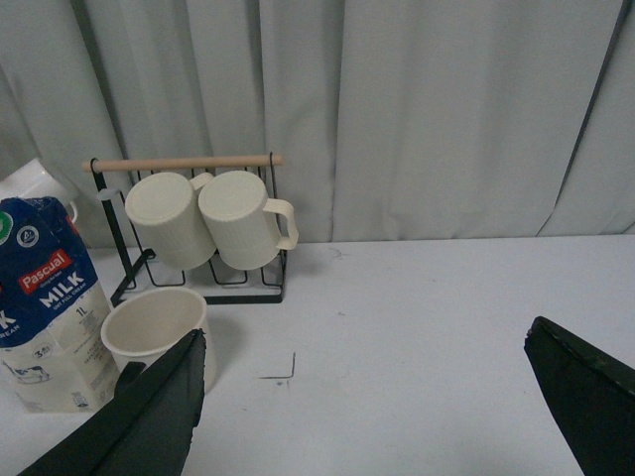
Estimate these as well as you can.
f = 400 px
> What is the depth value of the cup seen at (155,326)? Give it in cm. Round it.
41
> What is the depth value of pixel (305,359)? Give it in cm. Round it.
43
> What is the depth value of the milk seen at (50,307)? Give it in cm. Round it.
31
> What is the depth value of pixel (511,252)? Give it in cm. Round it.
61
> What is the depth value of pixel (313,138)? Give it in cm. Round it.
53
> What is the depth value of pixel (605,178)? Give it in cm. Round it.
56
